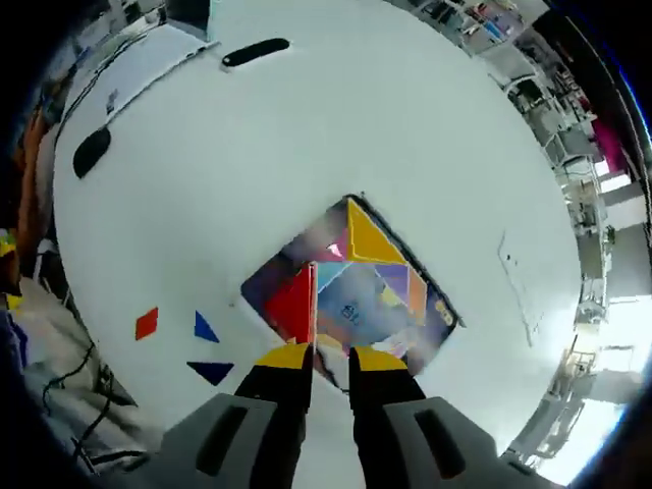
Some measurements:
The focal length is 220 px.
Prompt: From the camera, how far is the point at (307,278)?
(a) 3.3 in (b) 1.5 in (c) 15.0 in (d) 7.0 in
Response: d

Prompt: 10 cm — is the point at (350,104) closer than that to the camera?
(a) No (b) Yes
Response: a

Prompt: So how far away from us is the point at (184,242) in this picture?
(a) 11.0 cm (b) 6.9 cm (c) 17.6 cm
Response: c

